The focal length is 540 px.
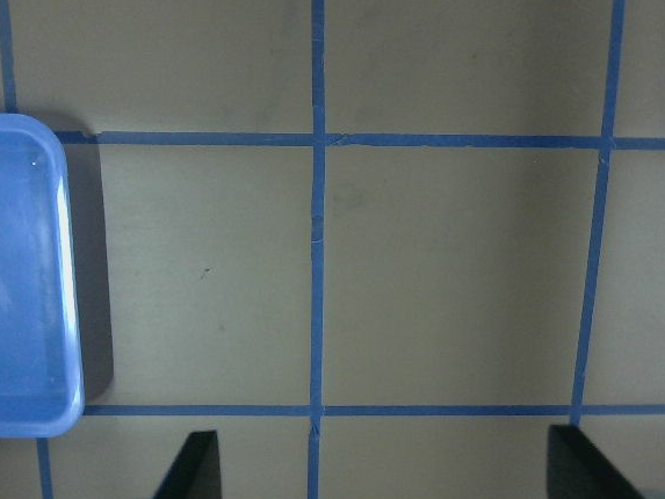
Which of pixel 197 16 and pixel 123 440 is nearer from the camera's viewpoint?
pixel 197 16

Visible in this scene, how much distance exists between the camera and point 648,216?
0.456 m

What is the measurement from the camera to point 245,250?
0.456m

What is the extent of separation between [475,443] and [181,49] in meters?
0.425

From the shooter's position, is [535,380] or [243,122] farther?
[535,380]

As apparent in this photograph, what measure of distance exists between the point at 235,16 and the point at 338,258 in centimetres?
20.9

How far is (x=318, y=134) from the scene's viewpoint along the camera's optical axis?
1.437 ft

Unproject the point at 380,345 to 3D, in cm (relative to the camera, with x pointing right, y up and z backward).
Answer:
(4.2, -8.4, -47.6)

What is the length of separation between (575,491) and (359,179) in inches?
13.41

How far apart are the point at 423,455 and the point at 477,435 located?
0.053 metres

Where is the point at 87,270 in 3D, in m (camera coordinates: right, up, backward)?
(-0.206, -0.018, -0.458)

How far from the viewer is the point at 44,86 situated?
42.7 centimetres

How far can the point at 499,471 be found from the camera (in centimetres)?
50.4

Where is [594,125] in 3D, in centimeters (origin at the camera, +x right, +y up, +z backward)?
(21.6, 10.2, -44.0)

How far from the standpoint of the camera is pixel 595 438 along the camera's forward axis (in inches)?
19.62

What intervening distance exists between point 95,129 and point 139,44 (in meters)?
0.076

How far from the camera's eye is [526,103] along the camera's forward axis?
1.430 ft

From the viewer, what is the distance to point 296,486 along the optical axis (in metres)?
0.503

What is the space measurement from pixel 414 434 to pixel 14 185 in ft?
1.325

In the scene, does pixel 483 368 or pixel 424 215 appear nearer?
pixel 424 215

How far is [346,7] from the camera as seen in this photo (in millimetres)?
419
